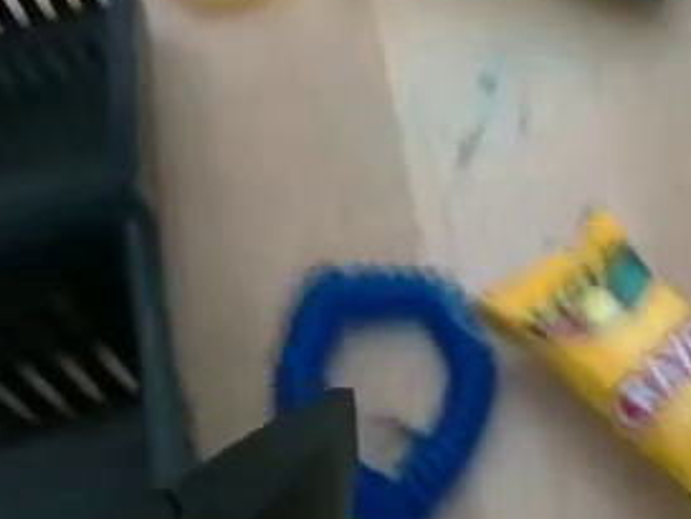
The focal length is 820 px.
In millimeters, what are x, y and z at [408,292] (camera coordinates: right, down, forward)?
(13, 7, 166)

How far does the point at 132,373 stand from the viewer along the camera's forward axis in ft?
0.538

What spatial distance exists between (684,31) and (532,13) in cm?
3.8

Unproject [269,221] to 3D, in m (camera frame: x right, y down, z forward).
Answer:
(-0.016, -0.008, 0.188)

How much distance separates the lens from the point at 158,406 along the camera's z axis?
113 millimetres

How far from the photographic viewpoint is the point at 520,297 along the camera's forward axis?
0.469ft

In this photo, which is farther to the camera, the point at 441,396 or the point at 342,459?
the point at 441,396

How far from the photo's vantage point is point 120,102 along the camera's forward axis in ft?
0.444

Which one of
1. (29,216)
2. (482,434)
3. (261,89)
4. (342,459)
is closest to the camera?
(342,459)

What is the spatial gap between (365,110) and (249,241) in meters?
0.043

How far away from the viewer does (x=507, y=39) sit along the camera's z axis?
0.663 feet

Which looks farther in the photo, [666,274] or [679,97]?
[679,97]

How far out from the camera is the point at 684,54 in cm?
19.1

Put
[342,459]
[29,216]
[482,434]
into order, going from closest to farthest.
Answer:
[342,459] → [29,216] → [482,434]

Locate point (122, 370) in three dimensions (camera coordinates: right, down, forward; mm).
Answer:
(-41, 21, 163)

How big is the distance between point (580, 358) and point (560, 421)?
0.085ft

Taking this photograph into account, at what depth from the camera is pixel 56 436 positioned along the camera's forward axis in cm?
17.1

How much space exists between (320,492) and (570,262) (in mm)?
73

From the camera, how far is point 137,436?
0.552ft

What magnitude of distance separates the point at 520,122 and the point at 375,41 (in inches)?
1.74

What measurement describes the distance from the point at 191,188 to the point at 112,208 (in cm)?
7.0

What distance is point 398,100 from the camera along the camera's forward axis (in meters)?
0.199

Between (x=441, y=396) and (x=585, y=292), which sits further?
(x=441, y=396)
